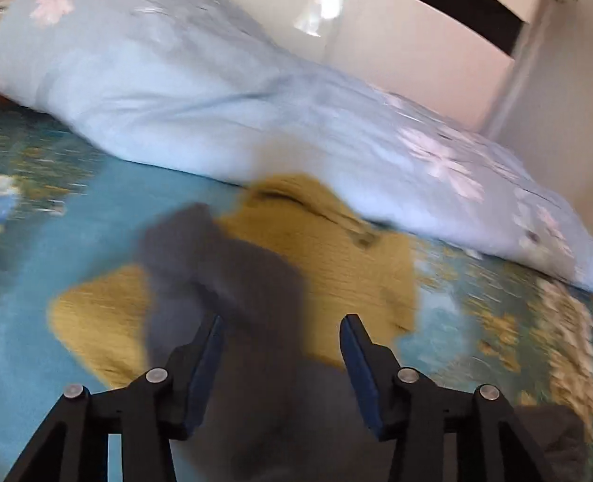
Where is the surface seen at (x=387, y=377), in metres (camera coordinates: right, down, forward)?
(0.029, 0.042, 0.080)

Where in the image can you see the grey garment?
(234,281)

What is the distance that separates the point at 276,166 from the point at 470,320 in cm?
35.2

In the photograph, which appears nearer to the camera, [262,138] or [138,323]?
[138,323]

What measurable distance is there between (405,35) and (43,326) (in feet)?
5.583

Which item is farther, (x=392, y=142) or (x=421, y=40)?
(x=421, y=40)

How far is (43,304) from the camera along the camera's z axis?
0.670ft

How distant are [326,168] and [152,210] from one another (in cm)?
25.0

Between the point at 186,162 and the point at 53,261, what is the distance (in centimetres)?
23.3

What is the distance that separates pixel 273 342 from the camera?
0.220 m

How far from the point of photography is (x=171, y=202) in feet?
1.139

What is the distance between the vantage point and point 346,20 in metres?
1.130

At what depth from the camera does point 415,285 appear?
31.7 centimetres

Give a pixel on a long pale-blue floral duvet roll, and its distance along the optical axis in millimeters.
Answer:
(196, 93), 407 millimeters

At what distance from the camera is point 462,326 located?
0.335 metres

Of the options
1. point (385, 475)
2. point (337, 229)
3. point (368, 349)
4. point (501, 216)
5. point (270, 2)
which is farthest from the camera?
point (270, 2)

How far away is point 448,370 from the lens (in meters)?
0.283

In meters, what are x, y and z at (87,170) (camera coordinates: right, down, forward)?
(-0.315, -0.110, 0.345)

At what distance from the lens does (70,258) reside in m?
0.249

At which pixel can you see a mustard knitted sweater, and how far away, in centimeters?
(328, 243), 29.7 centimeters

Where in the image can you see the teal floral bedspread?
(13, 262)
